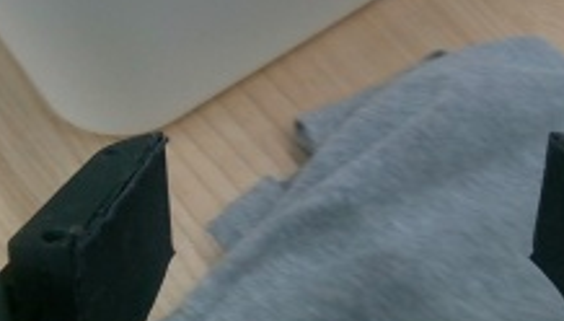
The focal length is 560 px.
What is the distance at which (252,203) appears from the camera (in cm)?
17.6

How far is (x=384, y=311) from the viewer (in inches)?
5.89

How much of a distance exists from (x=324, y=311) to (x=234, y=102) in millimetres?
97

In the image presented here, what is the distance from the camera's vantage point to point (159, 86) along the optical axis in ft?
0.61

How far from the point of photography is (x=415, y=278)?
151mm

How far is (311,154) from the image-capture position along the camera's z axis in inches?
7.54

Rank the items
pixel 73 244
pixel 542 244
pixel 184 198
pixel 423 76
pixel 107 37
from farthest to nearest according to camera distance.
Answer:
1. pixel 184 198
2. pixel 423 76
3. pixel 107 37
4. pixel 542 244
5. pixel 73 244

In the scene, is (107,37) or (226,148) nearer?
(107,37)

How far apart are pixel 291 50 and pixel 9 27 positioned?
0.11m

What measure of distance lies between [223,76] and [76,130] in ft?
0.20

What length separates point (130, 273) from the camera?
0.271 feet

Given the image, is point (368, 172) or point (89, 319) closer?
point (89, 319)

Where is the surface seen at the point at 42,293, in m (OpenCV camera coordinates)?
(-0.028, 0.016, 0.068)

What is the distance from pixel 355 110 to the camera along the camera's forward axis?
188 mm

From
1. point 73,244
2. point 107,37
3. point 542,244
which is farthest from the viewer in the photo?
point 107,37

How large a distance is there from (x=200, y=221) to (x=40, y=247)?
13.0cm

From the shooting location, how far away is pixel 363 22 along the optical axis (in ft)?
0.78

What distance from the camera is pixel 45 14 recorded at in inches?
5.53

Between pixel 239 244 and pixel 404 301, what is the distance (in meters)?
0.05

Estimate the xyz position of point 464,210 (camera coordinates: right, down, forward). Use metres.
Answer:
(0.052, 0.014, 0.160)

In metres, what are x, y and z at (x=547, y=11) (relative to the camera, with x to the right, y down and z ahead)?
(0.118, -0.066, 0.240)
